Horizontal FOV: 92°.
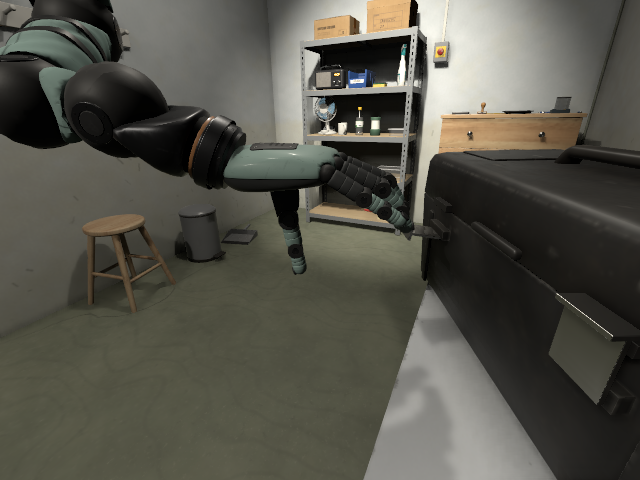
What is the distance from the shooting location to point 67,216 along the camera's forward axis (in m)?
1.671

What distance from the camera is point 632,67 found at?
5.367 ft

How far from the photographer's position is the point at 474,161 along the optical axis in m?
0.335

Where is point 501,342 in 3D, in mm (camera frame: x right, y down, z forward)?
(154, 87, 263)

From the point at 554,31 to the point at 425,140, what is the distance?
40.72 inches

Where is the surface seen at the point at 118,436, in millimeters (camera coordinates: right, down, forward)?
(-668, 651, 1026)

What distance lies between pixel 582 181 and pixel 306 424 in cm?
108.8

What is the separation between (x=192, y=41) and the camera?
219.4 centimetres

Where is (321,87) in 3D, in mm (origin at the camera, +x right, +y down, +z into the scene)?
(13, -1281, 2601)

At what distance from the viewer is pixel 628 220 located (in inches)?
6.23

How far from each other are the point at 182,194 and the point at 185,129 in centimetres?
228.1

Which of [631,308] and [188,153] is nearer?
[631,308]

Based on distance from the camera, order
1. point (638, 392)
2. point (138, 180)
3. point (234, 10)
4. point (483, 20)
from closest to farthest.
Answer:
1. point (638, 392)
2. point (138, 180)
3. point (483, 20)
4. point (234, 10)

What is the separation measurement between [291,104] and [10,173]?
2250 mm

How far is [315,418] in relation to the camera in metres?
1.074

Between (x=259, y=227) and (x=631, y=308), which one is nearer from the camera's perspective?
(x=631, y=308)

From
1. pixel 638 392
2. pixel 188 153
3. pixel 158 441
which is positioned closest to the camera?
pixel 638 392

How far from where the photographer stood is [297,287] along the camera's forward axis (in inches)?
74.05

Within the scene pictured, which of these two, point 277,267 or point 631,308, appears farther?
point 277,267

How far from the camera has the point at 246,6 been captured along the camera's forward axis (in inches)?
102.62

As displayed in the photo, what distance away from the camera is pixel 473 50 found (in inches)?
90.20

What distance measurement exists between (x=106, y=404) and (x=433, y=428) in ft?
4.379

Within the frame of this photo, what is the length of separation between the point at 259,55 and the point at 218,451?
3020 mm
